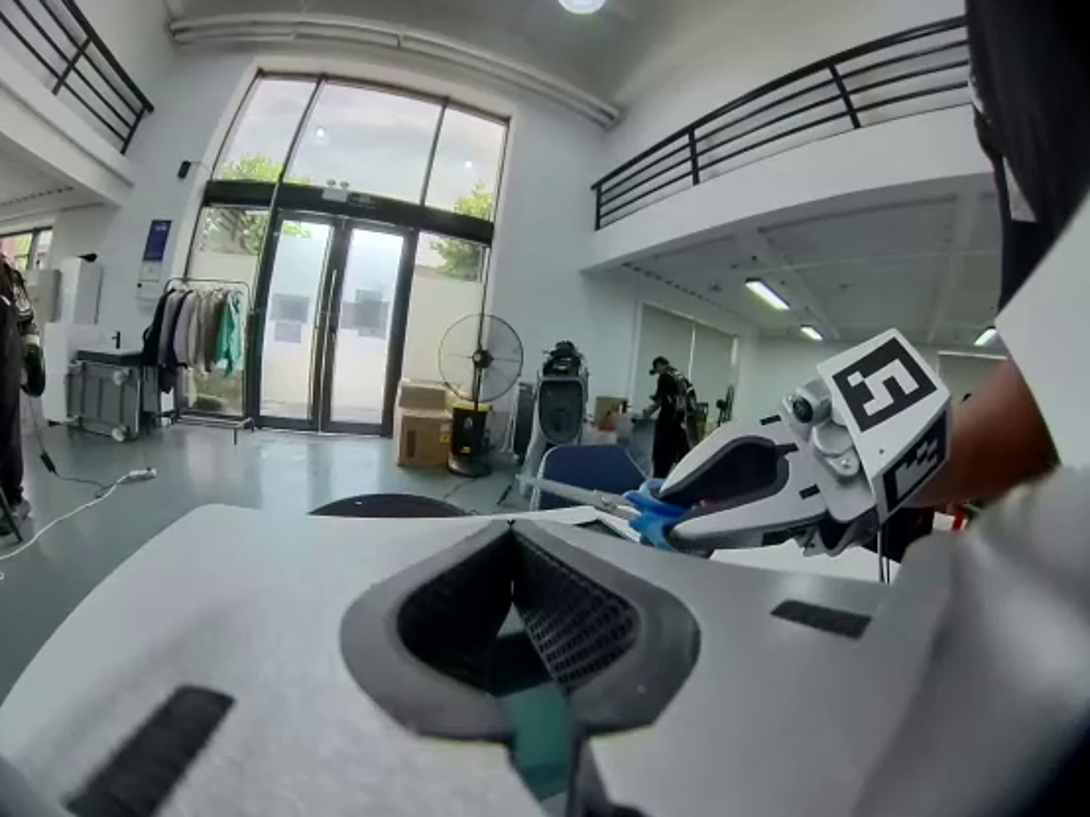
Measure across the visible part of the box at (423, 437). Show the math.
Physical size ≈ 53.0 cm
Endpoints: (394, 437), (449, 437)
Size in pixels = 449 - 394 = 55 px
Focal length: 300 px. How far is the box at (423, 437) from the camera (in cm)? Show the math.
Depth = focal length × physical size / size in pixels = 300 × 53.0 / 55 = 289.1 cm
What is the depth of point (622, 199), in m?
3.662
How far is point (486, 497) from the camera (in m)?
2.335
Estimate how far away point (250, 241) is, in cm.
271.3
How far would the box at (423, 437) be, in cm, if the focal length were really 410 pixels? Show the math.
Depth = focal length × physical size / size in pixels = 410 × 53.0 / 55 = 395.1 cm
